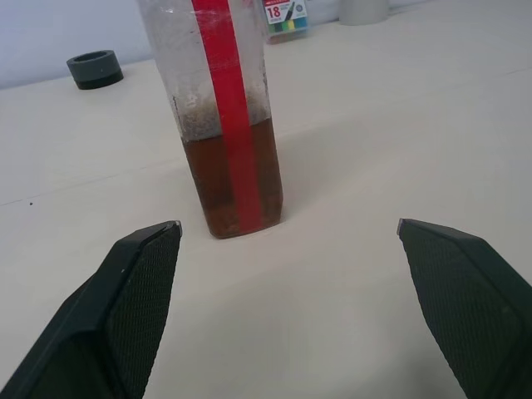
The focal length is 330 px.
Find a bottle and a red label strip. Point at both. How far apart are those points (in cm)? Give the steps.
Bottle: at (205, 41), depth: about 13.2 cm
Red label strip: at (213, 14), depth: about 12.7 cm
Gap across the image: about 0.9 cm
Depth gap = 13.2 - 12.7 = 0.5 cm
Distance = sqrt(gap across the image^2 + depth gap^2) = sqrt(0.9^2 + 0.5^2) = 1.0 cm
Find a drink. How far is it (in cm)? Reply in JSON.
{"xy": [205, 154], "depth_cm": 15.5}
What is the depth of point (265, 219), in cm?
17.6
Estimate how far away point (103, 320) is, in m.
0.058
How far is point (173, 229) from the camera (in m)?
0.097
